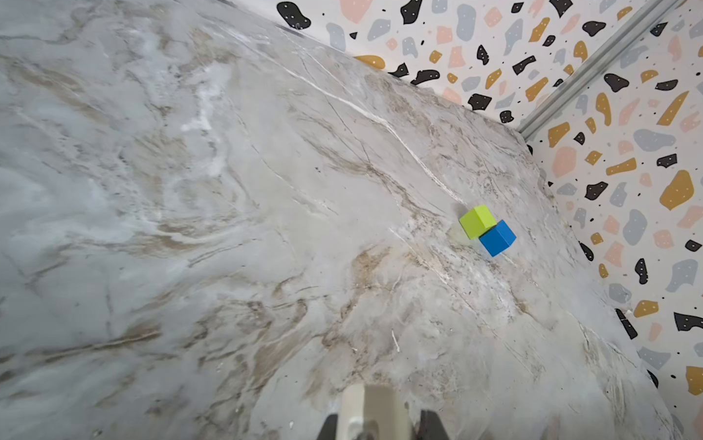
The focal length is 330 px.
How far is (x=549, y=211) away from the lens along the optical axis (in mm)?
594

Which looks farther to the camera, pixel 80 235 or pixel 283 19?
pixel 283 19

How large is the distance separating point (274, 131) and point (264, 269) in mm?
149

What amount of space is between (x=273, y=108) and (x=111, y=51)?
0.136 metres

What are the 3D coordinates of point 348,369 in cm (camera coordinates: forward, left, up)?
(25.3, 0.2, -11.1)

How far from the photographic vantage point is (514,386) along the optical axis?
32.5 cm

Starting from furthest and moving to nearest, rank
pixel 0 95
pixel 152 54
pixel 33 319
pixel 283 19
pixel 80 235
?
1. pixel 283 19
2. pixel 152 54
3. pixel 0 95
4. pixel 80 235
5. pixel 33 319

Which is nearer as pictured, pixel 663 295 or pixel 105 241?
pixel 105 241

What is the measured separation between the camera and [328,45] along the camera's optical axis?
21.11 inches

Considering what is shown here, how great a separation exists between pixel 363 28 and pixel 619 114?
0.516 metres

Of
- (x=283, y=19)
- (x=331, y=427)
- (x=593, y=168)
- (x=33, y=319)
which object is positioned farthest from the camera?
(x=593, y=168)

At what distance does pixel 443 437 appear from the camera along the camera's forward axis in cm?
7.6

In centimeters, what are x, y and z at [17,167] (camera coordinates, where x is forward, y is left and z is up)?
(22.8, 20.7, 3.0)

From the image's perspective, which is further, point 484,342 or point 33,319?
point 484,342

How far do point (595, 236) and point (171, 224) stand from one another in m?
0.726

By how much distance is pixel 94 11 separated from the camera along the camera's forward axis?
0.323 m

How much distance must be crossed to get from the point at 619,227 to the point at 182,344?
730 mm

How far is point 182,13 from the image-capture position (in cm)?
37.9

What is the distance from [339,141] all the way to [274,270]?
18.3cm

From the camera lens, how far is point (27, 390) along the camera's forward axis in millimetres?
173

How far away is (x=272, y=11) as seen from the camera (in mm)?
487

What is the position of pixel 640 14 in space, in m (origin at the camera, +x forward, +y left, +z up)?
(0.580, -0.521, 0.343)

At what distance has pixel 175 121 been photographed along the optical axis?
302 mm
